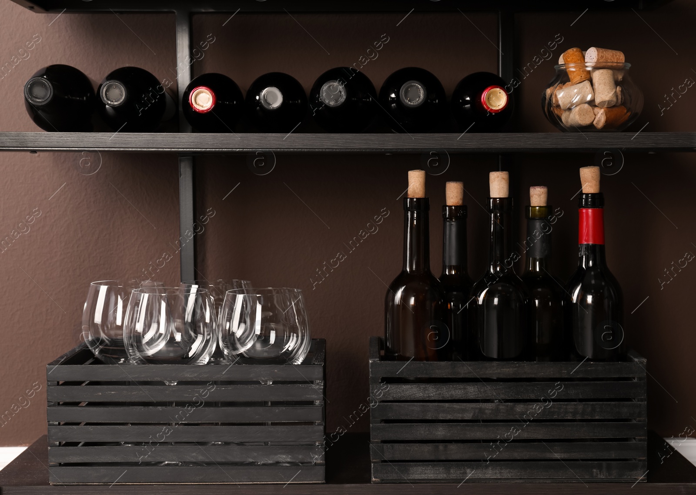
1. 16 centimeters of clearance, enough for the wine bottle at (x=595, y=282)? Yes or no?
yes
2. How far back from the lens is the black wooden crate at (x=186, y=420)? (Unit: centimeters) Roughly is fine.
111 centimeters
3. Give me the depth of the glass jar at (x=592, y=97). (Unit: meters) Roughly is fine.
1.16 meters
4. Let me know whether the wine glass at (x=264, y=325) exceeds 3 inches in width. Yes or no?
yes
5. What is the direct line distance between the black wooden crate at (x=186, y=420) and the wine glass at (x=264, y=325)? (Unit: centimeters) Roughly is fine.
15 centimeters
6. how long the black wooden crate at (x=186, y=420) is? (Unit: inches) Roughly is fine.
13 inches
